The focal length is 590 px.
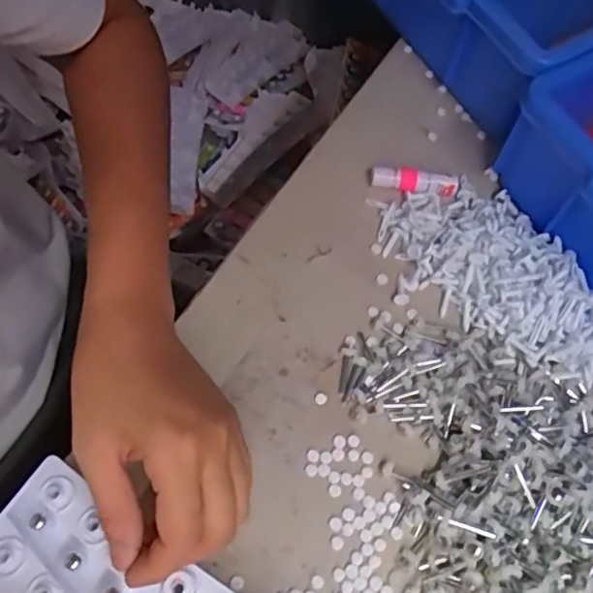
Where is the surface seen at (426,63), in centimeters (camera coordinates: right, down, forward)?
(11.2, -20.1, 51.1)

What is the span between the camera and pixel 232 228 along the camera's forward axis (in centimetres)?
89.7

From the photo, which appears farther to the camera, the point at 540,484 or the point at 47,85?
the point at 47,85

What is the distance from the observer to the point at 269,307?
409mm

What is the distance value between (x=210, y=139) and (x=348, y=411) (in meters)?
0.738

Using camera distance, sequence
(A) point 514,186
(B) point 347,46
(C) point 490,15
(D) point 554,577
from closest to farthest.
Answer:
(D) point 554,577
(C) point 490,15
(A) point 514,186
(B) point 347,46

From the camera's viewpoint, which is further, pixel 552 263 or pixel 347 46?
pixel 347 46

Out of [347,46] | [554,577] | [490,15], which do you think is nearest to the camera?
[554,577]

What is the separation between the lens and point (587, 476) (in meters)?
0.351

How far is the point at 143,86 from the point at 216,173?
490 millimetres

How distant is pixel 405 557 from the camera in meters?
0.349

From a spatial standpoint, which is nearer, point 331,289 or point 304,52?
point 331,289

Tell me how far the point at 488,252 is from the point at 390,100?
172 mm

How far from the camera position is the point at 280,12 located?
109.1 cm

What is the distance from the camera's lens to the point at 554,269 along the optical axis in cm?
41.0

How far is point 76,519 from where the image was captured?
0.318m

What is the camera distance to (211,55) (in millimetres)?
1064

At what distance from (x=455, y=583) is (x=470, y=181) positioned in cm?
28.7

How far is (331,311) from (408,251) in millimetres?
72

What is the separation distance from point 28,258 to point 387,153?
0.912ft

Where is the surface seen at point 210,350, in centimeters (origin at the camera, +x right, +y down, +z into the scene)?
(-5.7, 3.6, 39.8)

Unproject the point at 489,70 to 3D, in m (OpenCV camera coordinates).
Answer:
(0.142, -0.167, 0.437)

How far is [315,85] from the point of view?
3.397 ft
